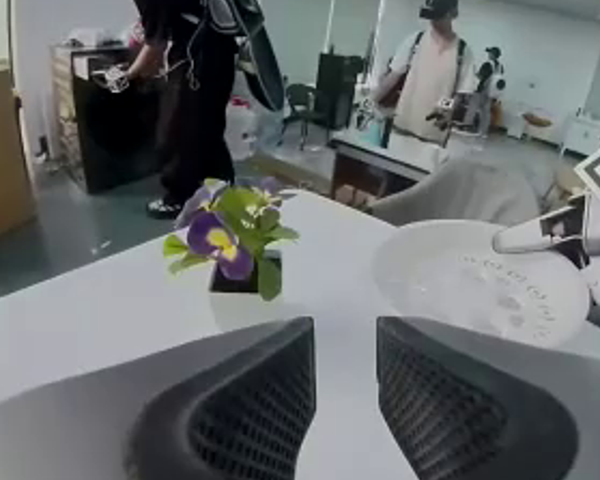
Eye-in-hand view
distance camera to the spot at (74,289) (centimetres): 36.4
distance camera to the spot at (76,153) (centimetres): 177.6
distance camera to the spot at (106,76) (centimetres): 130.4
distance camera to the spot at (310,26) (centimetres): 389.3
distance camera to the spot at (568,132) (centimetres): 415.7
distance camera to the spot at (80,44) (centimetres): 156.1
